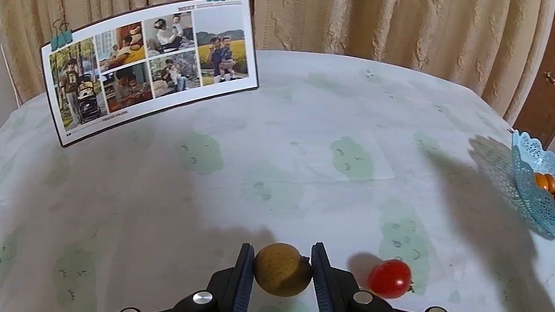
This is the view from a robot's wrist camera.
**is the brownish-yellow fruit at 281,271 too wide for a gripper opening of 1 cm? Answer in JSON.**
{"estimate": true}

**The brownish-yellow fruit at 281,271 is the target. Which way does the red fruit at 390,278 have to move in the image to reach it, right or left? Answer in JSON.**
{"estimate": "left"}

